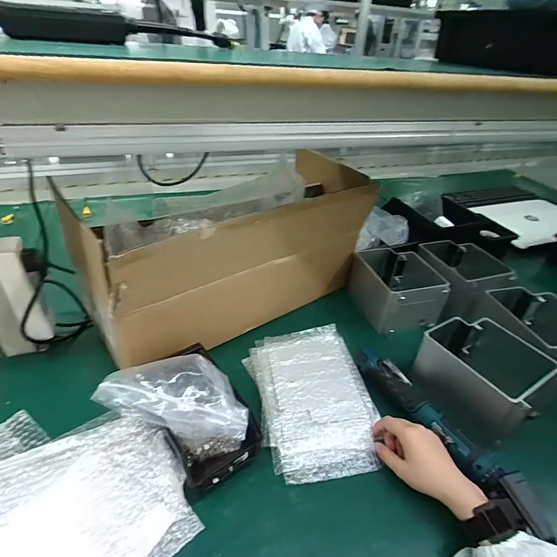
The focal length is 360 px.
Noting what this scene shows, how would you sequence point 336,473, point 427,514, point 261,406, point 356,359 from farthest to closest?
point 356,359
point 261,406
point 336,473
point 427,514

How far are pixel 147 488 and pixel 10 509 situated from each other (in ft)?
0.493

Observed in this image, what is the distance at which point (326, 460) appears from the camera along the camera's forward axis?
0.479m

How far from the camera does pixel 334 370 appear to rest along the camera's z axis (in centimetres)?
57.7

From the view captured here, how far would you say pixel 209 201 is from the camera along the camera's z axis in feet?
2.071

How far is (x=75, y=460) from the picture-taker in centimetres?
44.6

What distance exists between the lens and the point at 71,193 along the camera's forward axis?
0.873 meters

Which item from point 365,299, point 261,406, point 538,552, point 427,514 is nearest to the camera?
point 538,552

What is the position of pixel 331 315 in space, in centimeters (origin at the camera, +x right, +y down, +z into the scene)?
(11.7, 8.2, 79.2)

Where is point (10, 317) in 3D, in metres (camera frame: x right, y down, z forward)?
(-0.408, 0.059, 0.546)

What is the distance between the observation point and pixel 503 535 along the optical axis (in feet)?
1.253

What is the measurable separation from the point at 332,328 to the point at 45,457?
1.550ft

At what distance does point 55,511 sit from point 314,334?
0.441m

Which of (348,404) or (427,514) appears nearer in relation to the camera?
(427,514)

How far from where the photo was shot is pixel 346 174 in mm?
700

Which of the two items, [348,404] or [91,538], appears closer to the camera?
[91,538]

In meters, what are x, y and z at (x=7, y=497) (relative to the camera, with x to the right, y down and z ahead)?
(-0.315, 0.255, 0.417)

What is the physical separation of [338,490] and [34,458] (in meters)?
0.386

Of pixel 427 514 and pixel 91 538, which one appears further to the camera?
pixel 427 514

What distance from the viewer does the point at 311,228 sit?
0.694 metres

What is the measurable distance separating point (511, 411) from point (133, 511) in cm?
53.7

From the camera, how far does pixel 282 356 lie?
613mm

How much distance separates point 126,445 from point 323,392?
0.931 ft
